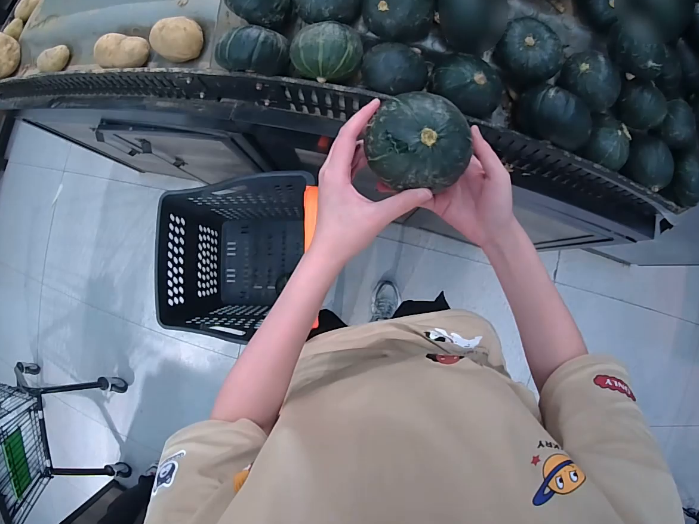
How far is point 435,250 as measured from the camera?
1454 mm

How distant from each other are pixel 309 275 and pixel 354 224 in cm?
6.1

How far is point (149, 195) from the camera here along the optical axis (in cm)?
149.9

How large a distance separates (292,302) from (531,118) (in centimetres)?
38.2

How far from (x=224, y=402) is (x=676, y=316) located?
82.75 inches

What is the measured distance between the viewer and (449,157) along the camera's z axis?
27.3cm

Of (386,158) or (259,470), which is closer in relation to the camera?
(259,470)

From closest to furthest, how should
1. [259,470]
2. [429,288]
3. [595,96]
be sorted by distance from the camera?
[259,470] → [595,96] → [429,288]

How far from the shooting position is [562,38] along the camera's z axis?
41.7cm

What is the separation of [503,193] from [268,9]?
1.153 ft

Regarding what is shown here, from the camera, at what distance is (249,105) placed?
0.544 m

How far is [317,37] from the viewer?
382 millimetres

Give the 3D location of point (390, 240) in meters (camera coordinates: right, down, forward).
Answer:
(0.160, -0.083, 1.418)

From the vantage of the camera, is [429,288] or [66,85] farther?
[429,288]

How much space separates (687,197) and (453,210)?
0.452 meters

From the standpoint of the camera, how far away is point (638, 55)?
294 mm

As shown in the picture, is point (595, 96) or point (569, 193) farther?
point (569, 193)

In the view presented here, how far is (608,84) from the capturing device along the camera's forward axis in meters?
0.349

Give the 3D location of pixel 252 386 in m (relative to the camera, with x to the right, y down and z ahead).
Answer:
(-0.093, 0.120, 0.332)

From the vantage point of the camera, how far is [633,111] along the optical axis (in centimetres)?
36.9

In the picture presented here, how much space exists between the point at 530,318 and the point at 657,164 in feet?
1.121

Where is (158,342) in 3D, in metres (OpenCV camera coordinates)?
(-0.853, 0.358, 1.453)

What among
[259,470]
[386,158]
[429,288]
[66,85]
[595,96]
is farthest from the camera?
[429,288]
